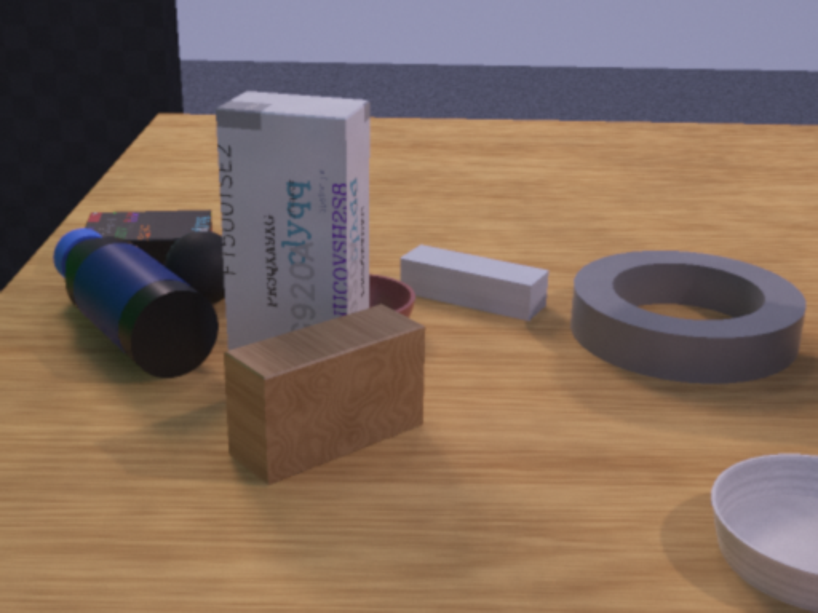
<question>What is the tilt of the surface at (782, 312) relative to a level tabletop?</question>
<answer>0°</answer>
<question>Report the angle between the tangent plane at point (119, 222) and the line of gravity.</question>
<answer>90°</answer>
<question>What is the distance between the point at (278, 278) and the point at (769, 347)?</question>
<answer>9.1 inches</answer>
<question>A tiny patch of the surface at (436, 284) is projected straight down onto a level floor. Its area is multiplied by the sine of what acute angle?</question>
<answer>0°</answer>
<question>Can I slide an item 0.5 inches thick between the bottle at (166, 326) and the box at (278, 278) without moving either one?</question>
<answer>no</answer>
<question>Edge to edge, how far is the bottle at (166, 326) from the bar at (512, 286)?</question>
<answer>4.9 inches</answer>
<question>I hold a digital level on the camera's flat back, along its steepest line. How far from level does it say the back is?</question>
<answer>67°</answer>
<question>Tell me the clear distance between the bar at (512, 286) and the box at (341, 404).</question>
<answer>4.6 inches</answer>
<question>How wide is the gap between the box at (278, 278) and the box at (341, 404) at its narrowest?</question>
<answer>0.6 inches</answer>
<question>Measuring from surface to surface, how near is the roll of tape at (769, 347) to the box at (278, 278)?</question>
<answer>4.2 inches</answer>
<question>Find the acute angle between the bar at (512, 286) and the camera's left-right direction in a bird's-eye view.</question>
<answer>29°</answer>
